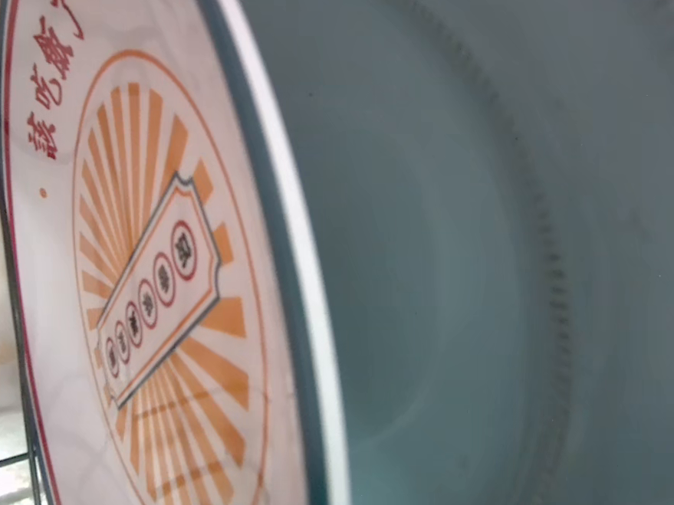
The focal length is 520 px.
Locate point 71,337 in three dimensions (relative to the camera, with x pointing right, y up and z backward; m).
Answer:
(-0.091, -0.027, -0.164)

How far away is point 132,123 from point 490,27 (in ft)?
0.244

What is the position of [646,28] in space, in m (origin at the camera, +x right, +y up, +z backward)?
(0.038, 0.027, -0.073)

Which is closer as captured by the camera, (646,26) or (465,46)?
(646,26)

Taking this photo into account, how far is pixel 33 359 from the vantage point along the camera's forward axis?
0.591ft

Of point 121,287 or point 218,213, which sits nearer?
point 218,213

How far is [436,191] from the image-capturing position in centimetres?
10.5

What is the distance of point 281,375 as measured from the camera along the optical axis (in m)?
0.059

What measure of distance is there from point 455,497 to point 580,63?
79 mm

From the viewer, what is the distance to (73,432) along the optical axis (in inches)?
6.61

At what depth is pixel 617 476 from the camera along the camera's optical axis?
0.085 metres

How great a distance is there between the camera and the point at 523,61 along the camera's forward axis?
86 millimetres

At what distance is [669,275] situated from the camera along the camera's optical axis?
7.6 centimetres

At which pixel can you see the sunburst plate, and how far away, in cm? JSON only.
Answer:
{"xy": [144, 283], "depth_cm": 12.3}

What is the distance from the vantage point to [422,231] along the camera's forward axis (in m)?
0.109

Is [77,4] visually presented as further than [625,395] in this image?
Yes

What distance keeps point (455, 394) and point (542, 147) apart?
4.8 centimetres

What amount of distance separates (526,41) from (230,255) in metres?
0.058
